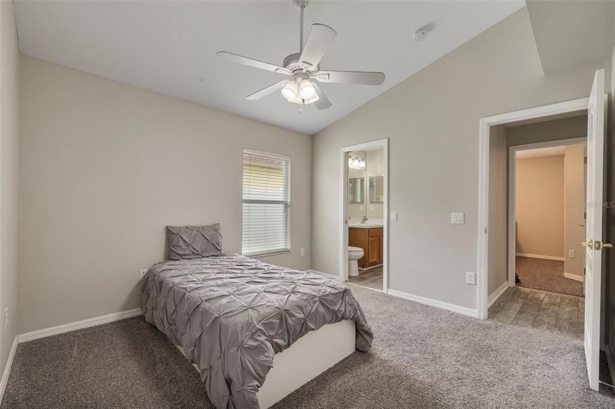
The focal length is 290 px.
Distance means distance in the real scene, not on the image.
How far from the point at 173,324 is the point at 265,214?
7.51 feet

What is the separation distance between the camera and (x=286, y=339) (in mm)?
1705

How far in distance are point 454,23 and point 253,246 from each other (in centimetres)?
350

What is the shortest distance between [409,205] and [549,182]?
189 inches

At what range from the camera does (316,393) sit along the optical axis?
179cm

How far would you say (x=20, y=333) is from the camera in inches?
94.7

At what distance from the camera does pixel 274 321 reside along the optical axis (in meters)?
1.69

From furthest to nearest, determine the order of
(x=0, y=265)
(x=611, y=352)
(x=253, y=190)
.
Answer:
(x=253, y=190) > (x=611, y=352) > (x=0, y=265)

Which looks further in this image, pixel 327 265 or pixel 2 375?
pixel 327 265

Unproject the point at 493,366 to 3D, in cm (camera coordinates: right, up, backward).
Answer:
(138, -120, -211)

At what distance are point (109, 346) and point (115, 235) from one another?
3.44 feet

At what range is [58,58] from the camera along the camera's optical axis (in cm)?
251

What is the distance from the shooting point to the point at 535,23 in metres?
2.07

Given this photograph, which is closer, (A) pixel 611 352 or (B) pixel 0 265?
(B) pixel 0 265

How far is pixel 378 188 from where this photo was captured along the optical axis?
5859 millimetres

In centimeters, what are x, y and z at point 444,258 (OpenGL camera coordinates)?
(157, -62, -327)

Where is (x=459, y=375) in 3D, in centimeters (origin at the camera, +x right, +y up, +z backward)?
(106, -119, -198)

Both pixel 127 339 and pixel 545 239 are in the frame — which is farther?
pixel 545 239

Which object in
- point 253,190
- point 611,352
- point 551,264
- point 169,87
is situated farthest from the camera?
point 551,264

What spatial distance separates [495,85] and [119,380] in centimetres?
410

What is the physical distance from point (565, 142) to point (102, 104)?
218 inches

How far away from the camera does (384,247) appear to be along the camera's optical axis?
3803mm

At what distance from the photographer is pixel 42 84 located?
2516 millimetres
